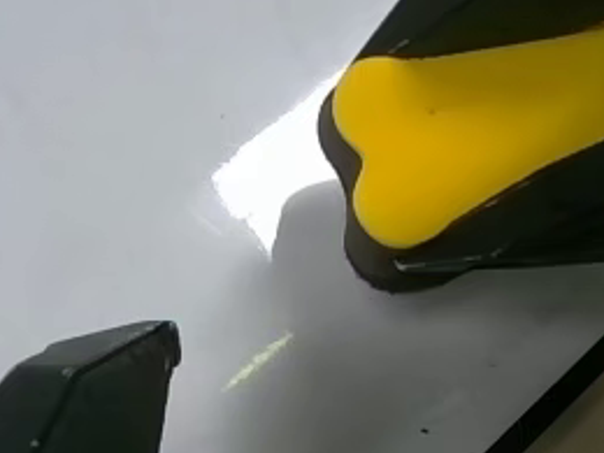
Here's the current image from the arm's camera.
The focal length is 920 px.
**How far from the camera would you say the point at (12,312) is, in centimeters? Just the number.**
15.1

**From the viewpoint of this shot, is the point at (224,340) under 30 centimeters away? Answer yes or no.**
yes

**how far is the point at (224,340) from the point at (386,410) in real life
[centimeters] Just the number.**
3.0

